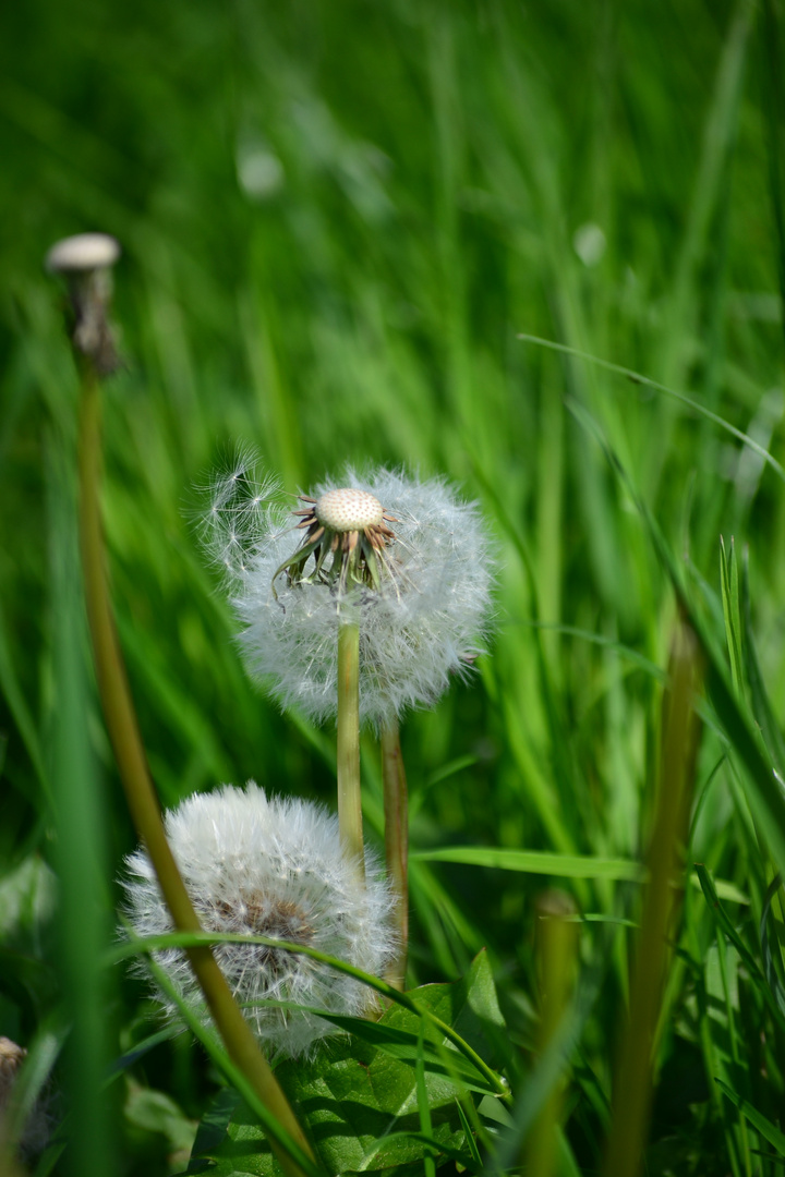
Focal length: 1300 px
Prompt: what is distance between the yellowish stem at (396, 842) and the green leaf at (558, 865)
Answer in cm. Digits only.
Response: 3.4

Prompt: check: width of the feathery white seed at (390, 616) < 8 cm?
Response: Yes

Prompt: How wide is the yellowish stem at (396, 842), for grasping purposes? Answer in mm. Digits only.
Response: 3

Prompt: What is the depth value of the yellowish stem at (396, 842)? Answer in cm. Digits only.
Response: 20.5

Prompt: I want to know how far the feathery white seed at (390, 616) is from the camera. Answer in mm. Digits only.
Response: 206

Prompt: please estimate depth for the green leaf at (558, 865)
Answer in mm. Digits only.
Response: 223

